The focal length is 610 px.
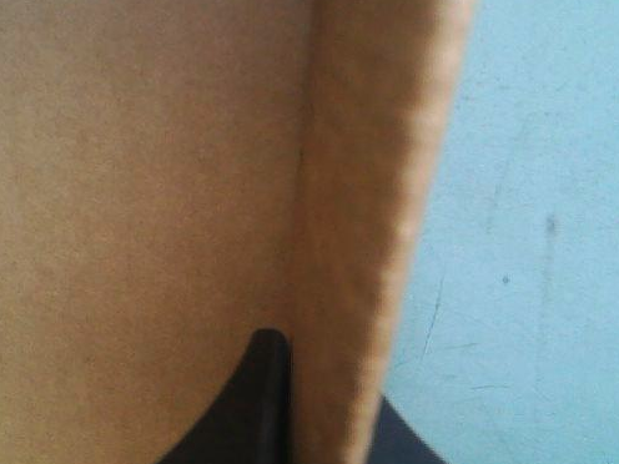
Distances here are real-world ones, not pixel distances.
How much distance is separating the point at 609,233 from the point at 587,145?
4.8 centimetres

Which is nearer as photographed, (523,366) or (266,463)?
(266,463)

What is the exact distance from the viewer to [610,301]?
0.324 metres

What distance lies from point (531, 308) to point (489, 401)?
0.051m

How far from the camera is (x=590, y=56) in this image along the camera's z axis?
337mm

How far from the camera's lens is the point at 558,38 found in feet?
1.107

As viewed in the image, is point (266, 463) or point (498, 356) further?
point (498, 356)

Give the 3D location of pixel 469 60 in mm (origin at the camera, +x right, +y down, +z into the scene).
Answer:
(87, -93, 336)

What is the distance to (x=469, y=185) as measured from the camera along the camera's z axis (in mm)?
329

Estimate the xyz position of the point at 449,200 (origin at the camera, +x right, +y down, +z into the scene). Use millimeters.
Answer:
(74, -17, 329)

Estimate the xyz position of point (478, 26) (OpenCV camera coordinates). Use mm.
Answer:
(92, -112, 338)

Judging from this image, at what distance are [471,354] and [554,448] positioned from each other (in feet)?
0.196

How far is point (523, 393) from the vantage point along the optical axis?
319 mm

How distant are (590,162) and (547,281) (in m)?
0.067

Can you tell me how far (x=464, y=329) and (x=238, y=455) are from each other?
0.855 ft

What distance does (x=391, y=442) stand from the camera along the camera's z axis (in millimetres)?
84

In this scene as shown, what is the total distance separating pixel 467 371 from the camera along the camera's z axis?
0.320m

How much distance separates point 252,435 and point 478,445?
263mm

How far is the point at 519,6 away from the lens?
33.9 centimetres

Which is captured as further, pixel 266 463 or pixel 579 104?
pixel 579 104

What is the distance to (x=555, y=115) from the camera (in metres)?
0.334
